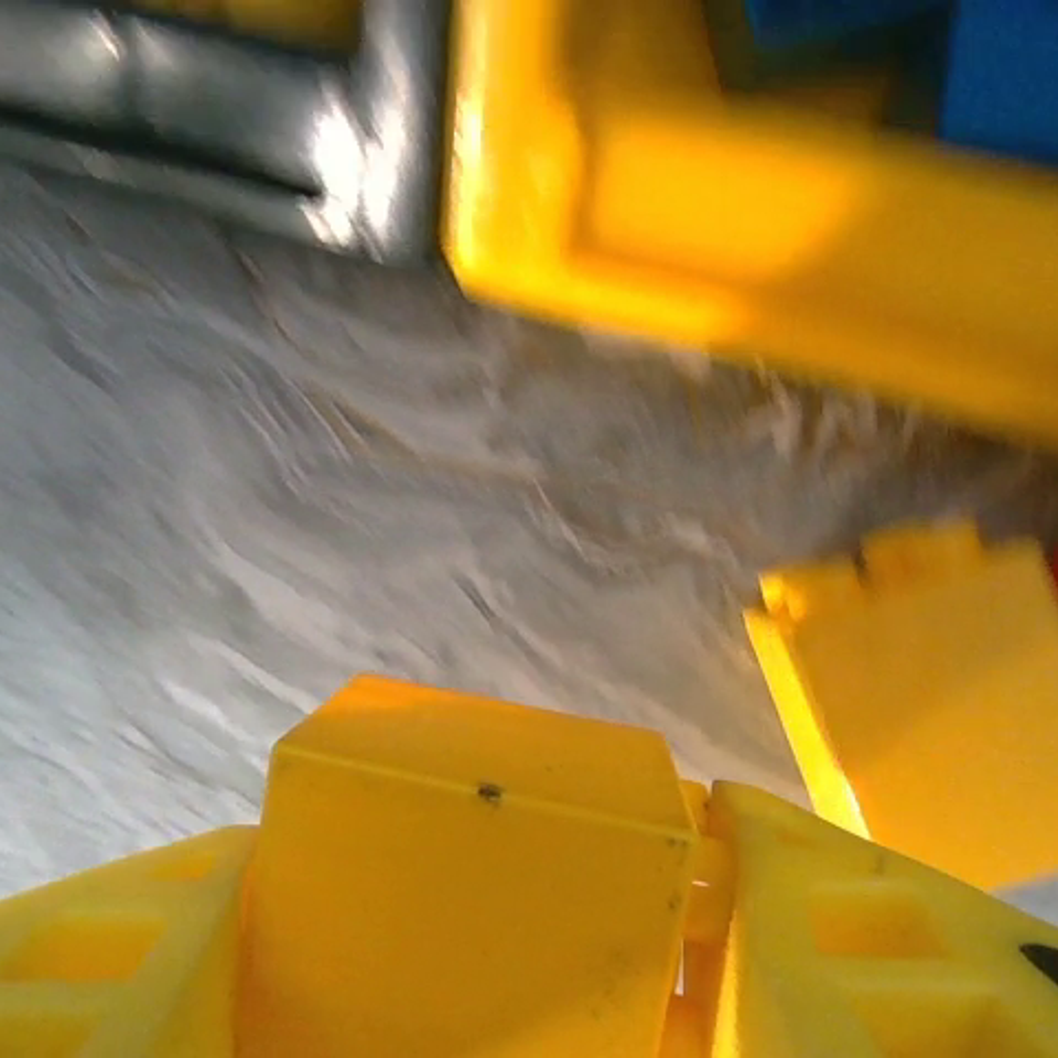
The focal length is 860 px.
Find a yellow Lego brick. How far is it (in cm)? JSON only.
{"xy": [942, 706], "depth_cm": 10.5}
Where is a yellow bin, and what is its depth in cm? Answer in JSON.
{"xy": [799, 236], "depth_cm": 10.0}
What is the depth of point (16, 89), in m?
0.12
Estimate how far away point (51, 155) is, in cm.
12.4
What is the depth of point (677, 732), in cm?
14.1
